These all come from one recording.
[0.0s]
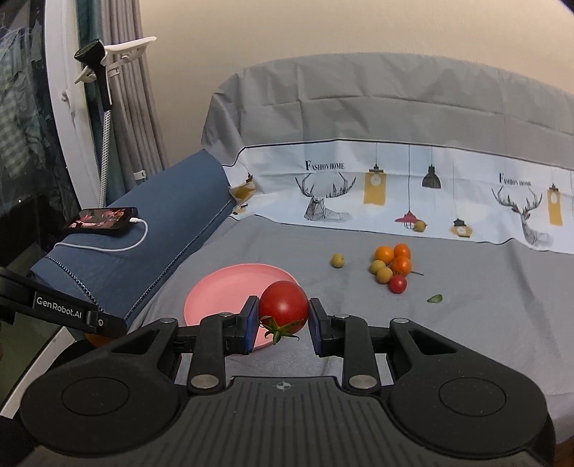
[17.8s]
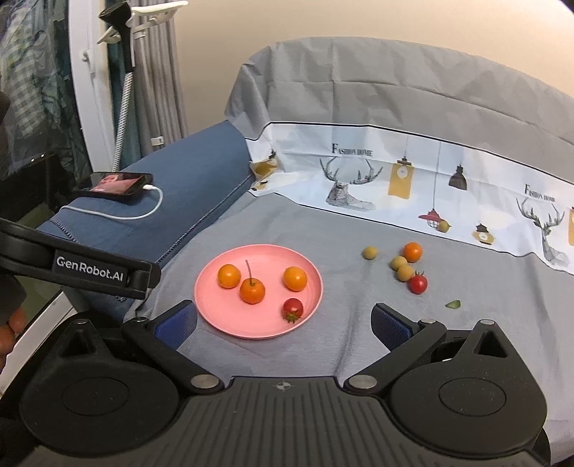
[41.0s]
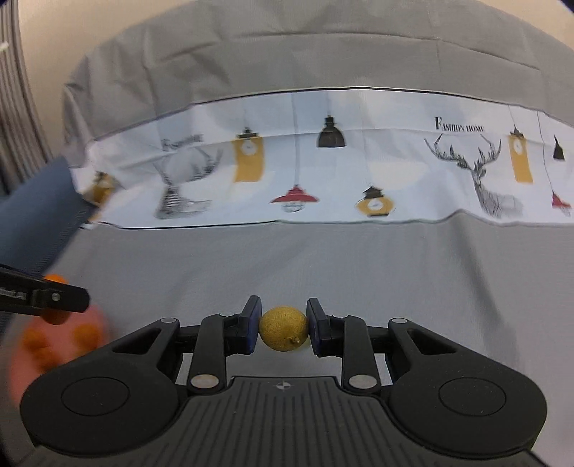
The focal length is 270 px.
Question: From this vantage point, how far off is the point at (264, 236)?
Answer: 39.8 centimeters.

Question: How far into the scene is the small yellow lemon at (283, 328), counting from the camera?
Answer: 12.1 centimeters.

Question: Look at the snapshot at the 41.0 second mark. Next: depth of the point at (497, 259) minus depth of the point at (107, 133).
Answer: -21.6 centimeters.

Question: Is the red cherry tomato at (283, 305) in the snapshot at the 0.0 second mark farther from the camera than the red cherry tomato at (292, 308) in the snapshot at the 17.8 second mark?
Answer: Nope.

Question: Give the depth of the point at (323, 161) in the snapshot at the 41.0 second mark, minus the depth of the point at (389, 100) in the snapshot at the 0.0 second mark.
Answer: -12.5 centimeters.

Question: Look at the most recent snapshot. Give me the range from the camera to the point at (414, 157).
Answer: 47.2 centimeters.

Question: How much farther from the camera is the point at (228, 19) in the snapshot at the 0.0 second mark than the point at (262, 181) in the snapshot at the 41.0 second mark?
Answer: 23.4 centimeters.

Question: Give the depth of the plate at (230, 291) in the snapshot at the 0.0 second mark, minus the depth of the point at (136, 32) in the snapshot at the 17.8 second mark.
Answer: -8.2 centimeters.

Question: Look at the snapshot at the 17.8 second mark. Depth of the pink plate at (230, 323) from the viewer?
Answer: 37.3 centimeters.

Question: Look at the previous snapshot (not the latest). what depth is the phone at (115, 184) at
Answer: 38.9 centimeters.

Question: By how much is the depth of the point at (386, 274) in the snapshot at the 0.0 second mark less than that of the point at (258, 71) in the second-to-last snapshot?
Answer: 22.5 centimeters.

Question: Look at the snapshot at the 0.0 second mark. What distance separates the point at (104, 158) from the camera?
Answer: 72.0 centimeters.

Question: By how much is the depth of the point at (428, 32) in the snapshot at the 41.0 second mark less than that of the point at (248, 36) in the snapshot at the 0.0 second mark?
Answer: 37.9 centimeters.

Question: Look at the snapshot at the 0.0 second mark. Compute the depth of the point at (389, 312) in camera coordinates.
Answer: 40.4 centimeters.

